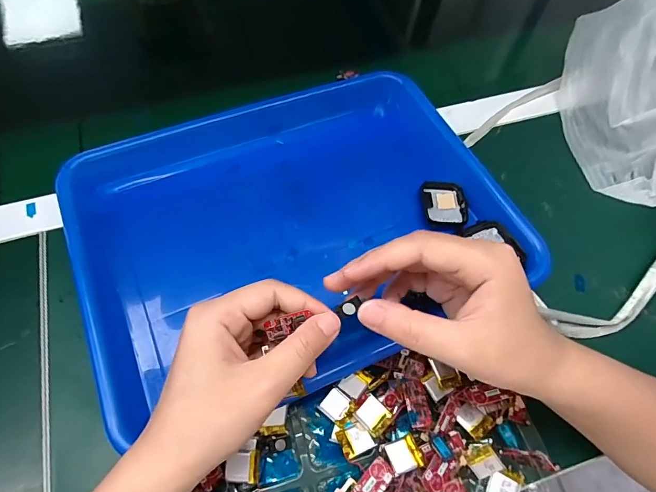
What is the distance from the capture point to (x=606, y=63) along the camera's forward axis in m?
0.406

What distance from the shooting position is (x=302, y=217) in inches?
12.98

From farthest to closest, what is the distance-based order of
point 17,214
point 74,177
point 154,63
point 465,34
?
1. point 465,34
2. point 154,63
3. point 17,214
4. point 74,177

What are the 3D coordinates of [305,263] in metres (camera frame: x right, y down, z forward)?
(-0.018, 0.014, 0.307)

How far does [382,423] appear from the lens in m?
0.254

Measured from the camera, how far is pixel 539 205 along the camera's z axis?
38.0 cm

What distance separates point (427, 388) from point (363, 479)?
0.245 ft

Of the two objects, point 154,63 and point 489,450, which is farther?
point 154,63

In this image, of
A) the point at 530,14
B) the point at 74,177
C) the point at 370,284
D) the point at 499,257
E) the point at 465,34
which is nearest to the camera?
the point at 499,257

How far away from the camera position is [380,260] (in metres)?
0.207

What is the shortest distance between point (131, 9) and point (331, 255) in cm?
96.4

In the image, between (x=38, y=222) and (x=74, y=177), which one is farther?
(x=38, y=222)

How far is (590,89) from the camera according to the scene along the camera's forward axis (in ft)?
1.363

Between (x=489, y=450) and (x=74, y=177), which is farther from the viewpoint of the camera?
(x=74, y=177)

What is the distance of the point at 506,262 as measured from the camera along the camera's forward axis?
0.208 metres

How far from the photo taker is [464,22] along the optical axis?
1804 millimetres

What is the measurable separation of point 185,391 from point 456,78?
3.576 ft

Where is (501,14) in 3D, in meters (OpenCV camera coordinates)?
(0.410, -0.548, 0.976)

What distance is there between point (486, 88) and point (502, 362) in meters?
0.979

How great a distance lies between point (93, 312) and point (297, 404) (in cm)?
15.1

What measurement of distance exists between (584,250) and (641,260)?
1.90 inches

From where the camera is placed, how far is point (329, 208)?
0.337 meters

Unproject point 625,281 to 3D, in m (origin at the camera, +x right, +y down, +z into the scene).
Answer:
(0.251, 0.030, 0.347)
